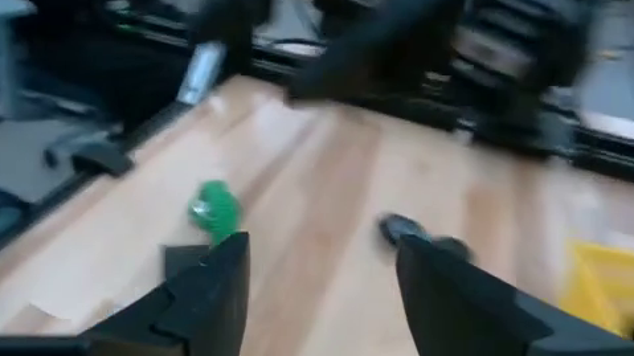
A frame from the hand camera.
* **measured fingertip distance to the yellow bin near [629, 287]:** 0.319 meters
